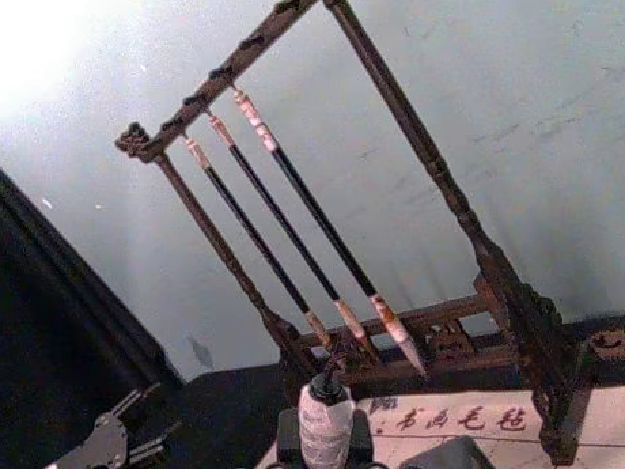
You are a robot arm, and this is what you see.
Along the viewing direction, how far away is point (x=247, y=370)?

approx. 90.1 centimeters

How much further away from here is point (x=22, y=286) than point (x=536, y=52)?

approx. 64.3 centimeters

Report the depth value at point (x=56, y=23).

approx. 69.4 centimeters

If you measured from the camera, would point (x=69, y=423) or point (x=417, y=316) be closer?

point (x=417, y=316)

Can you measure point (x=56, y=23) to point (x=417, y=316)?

approx. 60.4 centimeters

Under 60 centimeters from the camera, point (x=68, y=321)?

no

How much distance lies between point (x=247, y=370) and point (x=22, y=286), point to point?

approx. 49.2 centimeters

